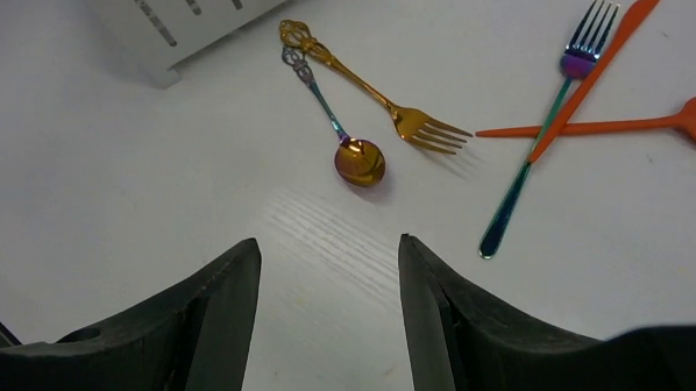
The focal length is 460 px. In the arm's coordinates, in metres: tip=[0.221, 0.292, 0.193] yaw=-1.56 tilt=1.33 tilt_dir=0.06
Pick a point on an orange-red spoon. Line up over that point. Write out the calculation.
Orange-red spoon: at (695, 119)
Where the gripper would land: (386, 330)
Error right in the image ~ 0.214 m
Error up in the image ~ 0.125 m
Image right, in the arm's axes = (cos(yaw), sin(yaw)) = (cos(-1.56), sin(-1.56)) = (0.011, -1.000)
Image up, in the arm's axes = (-sin(yaw), cos(yaw)) = (1.000, 0.011)
Move = error right * image right + error up * image up = 0.214 * (0.011, -1.000) + 0.125 * (1.000, 0.011) = (0.127, -0.213) m
New position = tip + move = (0.221, 0.292) + (0.127, -0.213) = (0.348, 0.079) m
Length of the move = sqrt(0.127**2 + (-0.213)**2) = 0.248 m
Lined up before moving (within 0.02 m)? 0.248 >= 0.02, so no
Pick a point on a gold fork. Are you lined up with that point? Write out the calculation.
Gold fork: at (426, 133)
Where the gripper would land: (386, 330)
Error right in the image ~ 0.038 m
Error up in the image ~ 0.140 m
Image right, in the arm's axes = (cos(yaw), sin(yaw)) = (cos(-1.56), sin(-1.56)) = (0.011, -1.000)
Image up, in the arm's axes = (-sin(yaw), cos(yaw)) = (1.000, 0.011)
Move = error right * image right + error up * image up = 0.038 * (0.011, -1.000) + 0.140 * (1.000, 0.011) = (0.140, -0.036) m
New position = tip + move = (0.221, 0.292) + (0.140, -0.036) = (0.361, 0.256) m
Length of the move = sqrt(0.140**2 + (-0.036)**2) = 0.145 m
Lined up (within 0.02 m)? 0.145 >= 0.02, so no
